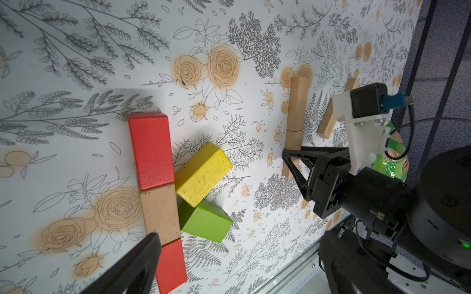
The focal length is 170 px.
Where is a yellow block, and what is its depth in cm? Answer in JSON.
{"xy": [203, 170], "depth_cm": 16.7}
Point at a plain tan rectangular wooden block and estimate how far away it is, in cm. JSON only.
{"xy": [157, 198], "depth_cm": 14.8}
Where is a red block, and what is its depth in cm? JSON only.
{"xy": [148, 124], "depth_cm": 13.1}
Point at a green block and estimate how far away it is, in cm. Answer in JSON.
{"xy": [205, 221], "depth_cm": 18.3}
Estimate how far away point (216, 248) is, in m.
0.243
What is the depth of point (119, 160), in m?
0.150
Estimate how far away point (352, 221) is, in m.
0.552
